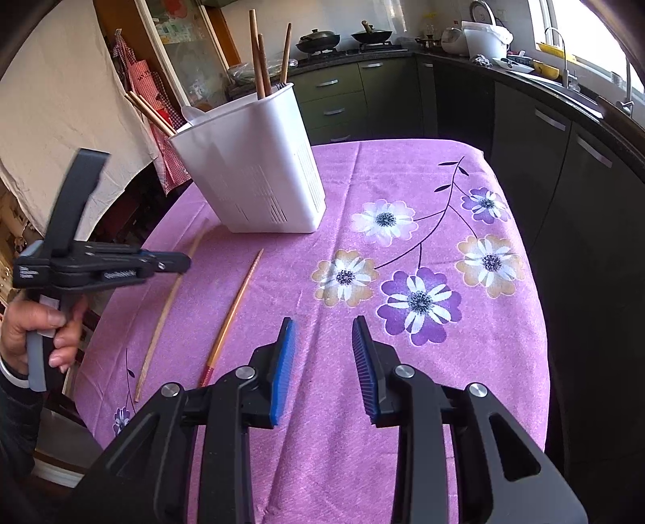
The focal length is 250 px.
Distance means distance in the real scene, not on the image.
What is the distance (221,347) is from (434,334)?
0.19 m

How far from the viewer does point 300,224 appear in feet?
0.89

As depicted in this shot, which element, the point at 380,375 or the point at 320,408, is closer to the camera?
the point at 380,375

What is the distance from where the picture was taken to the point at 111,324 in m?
0.28

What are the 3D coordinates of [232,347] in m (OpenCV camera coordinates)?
(-0.082, 0.076, 0.215)

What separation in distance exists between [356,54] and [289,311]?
1.75m

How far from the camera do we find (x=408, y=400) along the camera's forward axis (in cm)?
6.4

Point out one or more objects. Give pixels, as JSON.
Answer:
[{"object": "dark sleeve", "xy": [16, 407]}, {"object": "grey handle", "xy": [36, 355]}]

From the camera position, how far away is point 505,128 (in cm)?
61.8

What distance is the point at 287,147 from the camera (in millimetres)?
198

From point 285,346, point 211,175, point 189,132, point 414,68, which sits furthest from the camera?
point 414,68

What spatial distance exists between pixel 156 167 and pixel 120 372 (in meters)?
1.19

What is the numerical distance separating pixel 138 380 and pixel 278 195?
0.27 m

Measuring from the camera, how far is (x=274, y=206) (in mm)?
258

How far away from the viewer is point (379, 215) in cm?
27.2

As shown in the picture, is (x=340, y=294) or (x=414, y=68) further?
(x=414, y=68)

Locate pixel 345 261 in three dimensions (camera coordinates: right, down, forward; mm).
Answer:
(24, -4, 243)

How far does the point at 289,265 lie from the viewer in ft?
0.85
